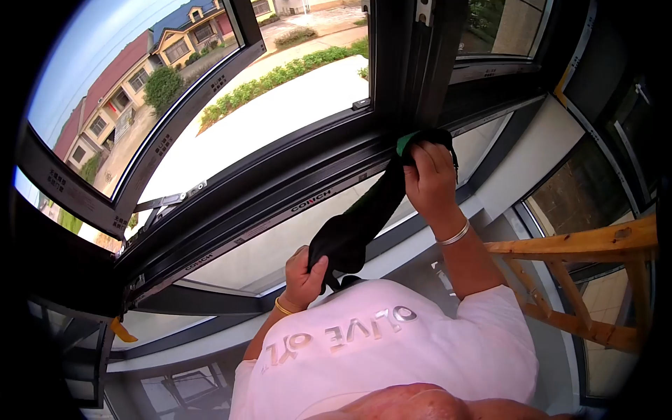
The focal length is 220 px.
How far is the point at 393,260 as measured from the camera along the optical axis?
1.076m

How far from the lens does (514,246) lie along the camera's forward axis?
1.954ft

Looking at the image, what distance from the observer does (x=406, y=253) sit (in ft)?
3.560

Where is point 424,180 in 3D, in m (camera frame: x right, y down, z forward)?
(0.108, -0.042, 0.277)

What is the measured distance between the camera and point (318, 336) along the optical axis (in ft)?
0.802

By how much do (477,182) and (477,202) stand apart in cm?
14.2

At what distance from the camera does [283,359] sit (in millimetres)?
222

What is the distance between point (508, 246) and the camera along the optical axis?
63.9cm

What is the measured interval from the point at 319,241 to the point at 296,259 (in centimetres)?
4.8

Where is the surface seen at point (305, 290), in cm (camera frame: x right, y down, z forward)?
(-6.3, 13.0, 33.0)

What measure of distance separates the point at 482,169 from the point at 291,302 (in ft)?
3.626

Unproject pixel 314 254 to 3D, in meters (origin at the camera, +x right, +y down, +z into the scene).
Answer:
(-0.047, 0.066, 0.326)

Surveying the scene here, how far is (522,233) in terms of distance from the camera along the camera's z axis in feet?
3.354

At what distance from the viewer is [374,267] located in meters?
1.065

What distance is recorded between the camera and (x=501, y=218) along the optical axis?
3.711ft
